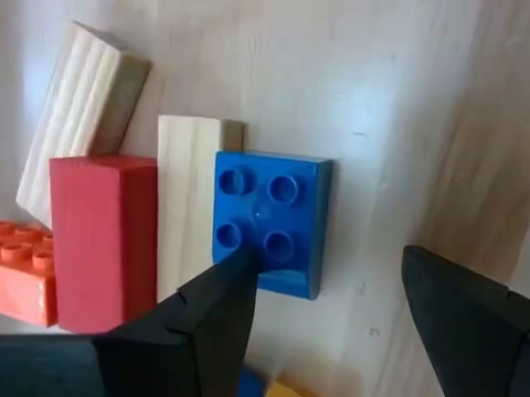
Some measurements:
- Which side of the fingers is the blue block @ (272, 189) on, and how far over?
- 17 mm left
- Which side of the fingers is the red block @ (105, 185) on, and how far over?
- 64 mm left
